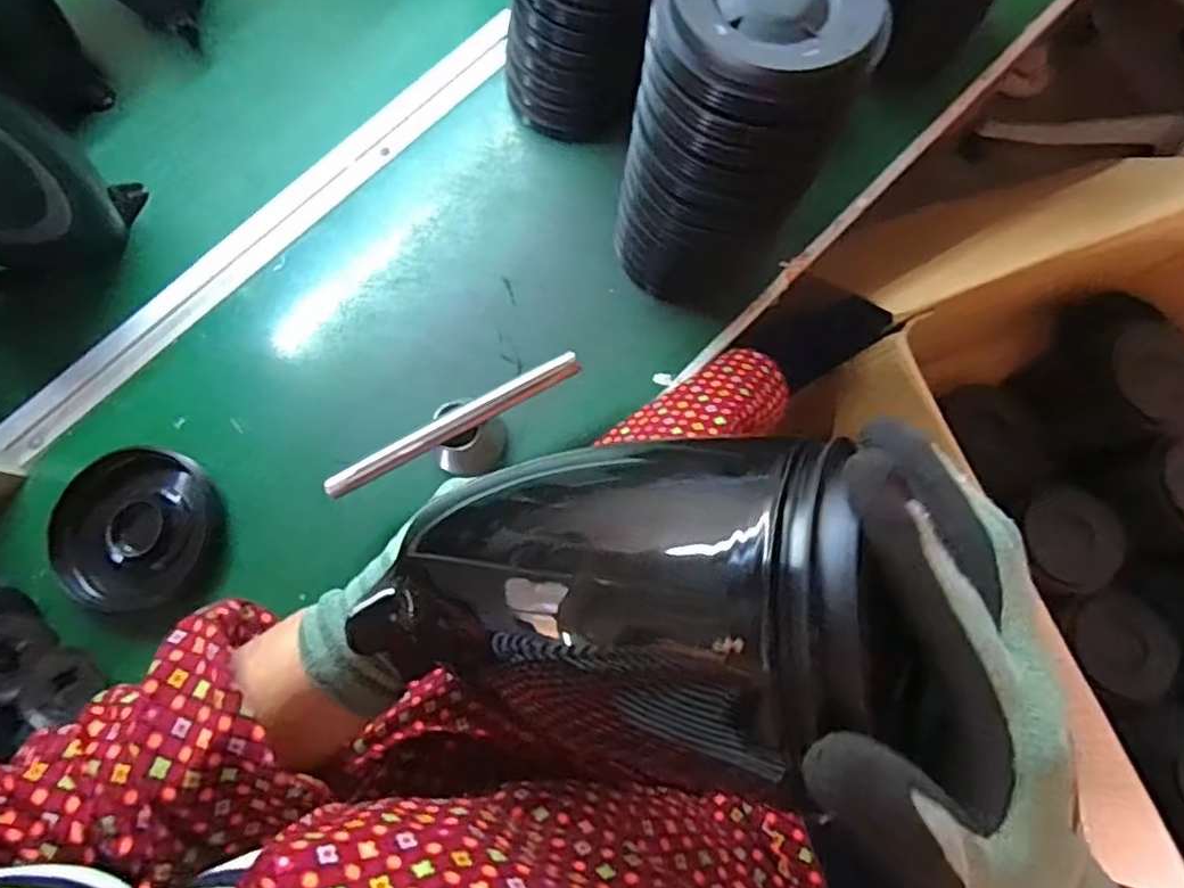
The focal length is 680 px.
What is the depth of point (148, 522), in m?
0.519
